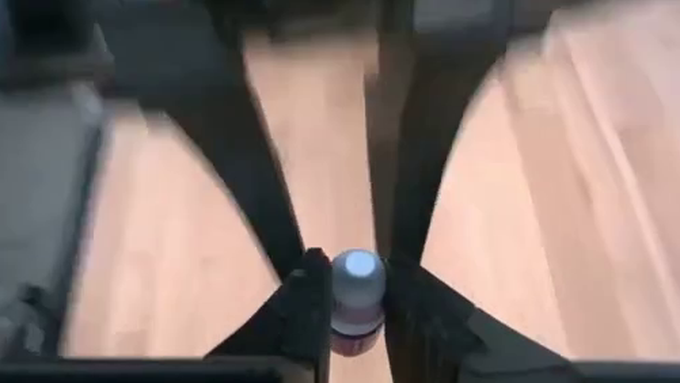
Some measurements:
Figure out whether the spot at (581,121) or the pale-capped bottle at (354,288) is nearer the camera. The pale-capped bottle at (354,288) is the nearer one.
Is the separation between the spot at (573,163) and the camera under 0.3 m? No
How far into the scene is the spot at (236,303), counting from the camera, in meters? I'd estimate 0.418 m.
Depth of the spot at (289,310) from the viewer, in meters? Looks like 0.074 m.
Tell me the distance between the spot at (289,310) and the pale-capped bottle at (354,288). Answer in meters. I'd say 0.026 m.
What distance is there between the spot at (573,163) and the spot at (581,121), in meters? Around 0.051 m.
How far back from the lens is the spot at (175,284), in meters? 0.435 m from the camera.
